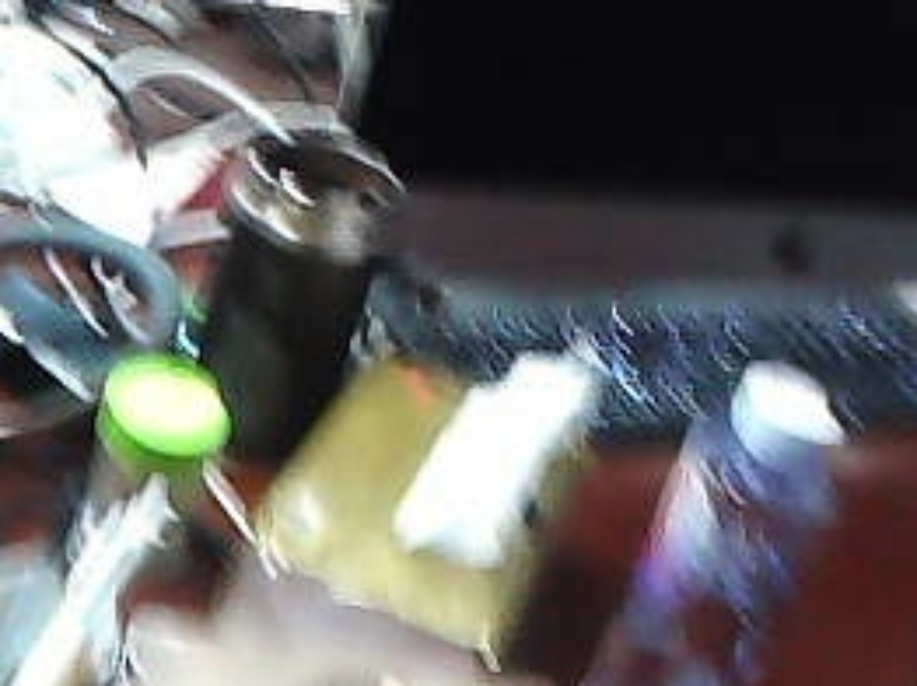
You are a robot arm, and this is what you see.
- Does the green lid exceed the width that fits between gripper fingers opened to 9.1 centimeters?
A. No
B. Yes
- A
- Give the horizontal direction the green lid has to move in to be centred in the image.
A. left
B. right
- B
